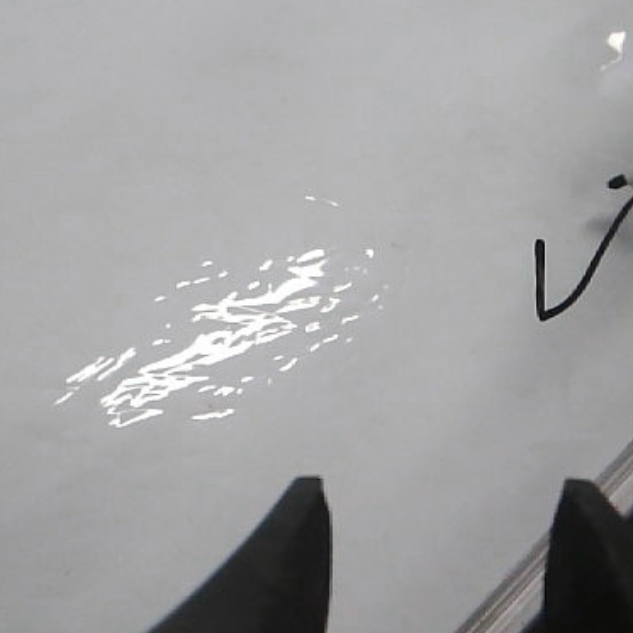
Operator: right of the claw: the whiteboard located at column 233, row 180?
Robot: no
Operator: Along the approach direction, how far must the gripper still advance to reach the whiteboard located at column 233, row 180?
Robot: approx. 170 millimetres
